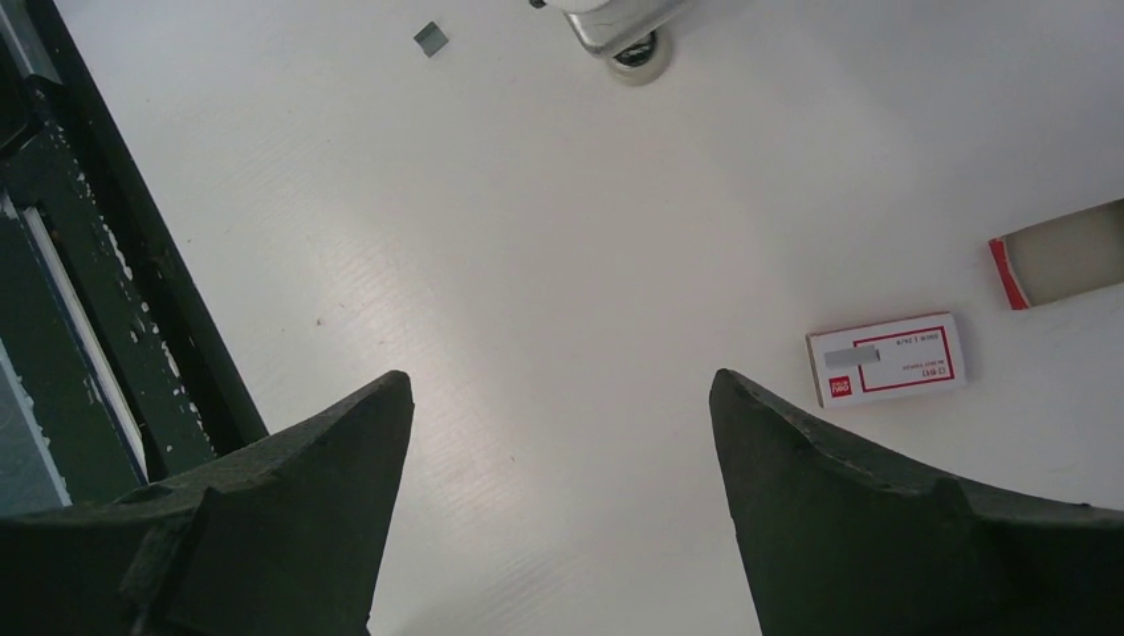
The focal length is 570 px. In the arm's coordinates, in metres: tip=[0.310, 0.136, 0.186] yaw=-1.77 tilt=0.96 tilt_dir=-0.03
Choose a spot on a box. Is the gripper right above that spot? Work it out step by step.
Box: pixel (883, 361)
Going straight down, the gripper lands at: (636, 362)
Gap right in the image ≈ 0.125 m
Gap up in the image ≈ 0.002 m
Image right, in the arm's axes = (cos(yaw), sin(yaw)) = (cos(-1.77), sin(-1.77)) = (-0.198, -0.980)
Image up, in the arm's axes = (-sin(yaw), cos(yaw)) = (0.980, -0.198)
Move = gap right × image right + gap up × image up = 0.125 × (-0.198, -0.980) + 0.002 × (0.980, -0.198) = (-0.023, -0.123) m
Target = tip + move = (0.310, 0.136) + (-0.023, -0.123) = (0.287, 0.013) m
Distance to move = √((-0.023)² + (-0.123)²) = 0.125 m
Lined up (within 0.02 m)? 0.125 ≥ 0.02, so no
